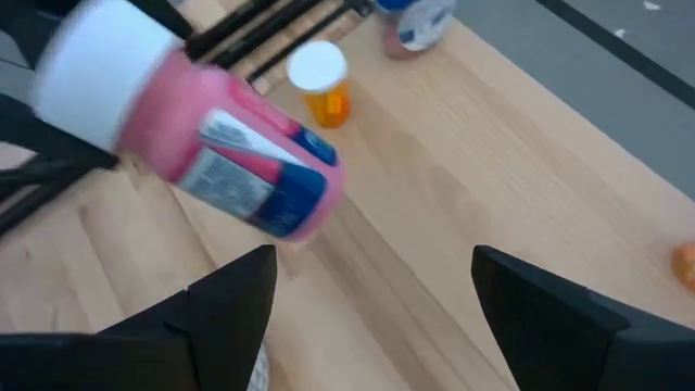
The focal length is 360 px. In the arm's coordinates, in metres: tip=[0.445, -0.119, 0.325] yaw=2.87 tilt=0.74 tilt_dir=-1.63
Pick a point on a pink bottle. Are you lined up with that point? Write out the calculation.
Pink bottle: pixel (158, 106)
Spot straight below the gripper: (408, 310)
Error right in the picture ~ -0.055 m
Error up in the picture ~ 0.036 m
Picture right, in the arm's axes = (cos(yaw), sin(yaw)) = (cos(2.87), sin(2.87)) = (-0.963, 0.268)
Picture up, in the arm's axes = (-sin(yaw), cos(yaw)) = (-0.268, -0.963)
Move = error right * picture right + error up * picture up = -0.055 * (-0.963, 0.268) + 0.036 * (-0.268, -0.963) = (0.043, -0.049) m
Target = tip + move = (0.445, -0.119) + (0.043, -0.049) = (0.488, -0.168) m
Distance to move = sqrt(0.043**2 + (-0.049)**2) = 0.065 m
Lined up (within 0.02 m)? 0.065 >= 0.02, so no
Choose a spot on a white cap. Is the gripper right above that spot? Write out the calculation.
White cap: pixel (317, 64)
Spot straight below the gripper: (408, 310)
Error right in the picture ~ -0.052 m
Error up in the picture ~ 0.170 m
Picture right, in the arm's axes = (cos(yaw), sin(yaw)) = (cos(2.87), sin(2.87)) = (-0.963, 0.268)
Picture up, in the arm's axes = (-sin(yaw), cos(yaw)) = (-0.268, -0.963)
Move = error right * picture right + error up * picture up = -0.052 * (-0.963, 0.268) + 0.170 * (-0.268, -0.963) = (0.005, -0.178) m
Target = tip + move = (0.445, -0.119) + (0.005, -0.178) = (0.450, -0.297) m
Distance to move = sqrt(0.005**2 + (-0.178)**2) = 0.178 m
Lined up (within 0.02 m)? 0.178 >= 0.02, so no
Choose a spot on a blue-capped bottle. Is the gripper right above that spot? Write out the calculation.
Blue-capped bottle: pixel (416, 20)
Spot straight below the gripper: (408, 310)
Error right in the picture ~ 0.026 m
Error up in the picture ~ 0.219 m
Picture right, in the arm's axes = (cos(yaw), sin(yaw)) = (cos(2.87), sin(2.87)) = (-0.963, 0.268)
Picture up, in the arm's axes = (-sin(yaw), cos(yaw)) = (-0.268, -0.963)
Move = error right * picture right + error up * picture up = 0.026 * (-0.963, 0.268) + 0.219 * (-0.268, -0.963) = (-0.084, -0.204) m
Target = tip + move = (0.445, -0.119) + (-0.084, -0.204) = (0.361, -0.323) m
Distance to move = sqrt((-0.084)**2 + (-0.204)**2) = 0.221 m
Lined up (within 0.02 m)? 0.221 >= 0.02, so no
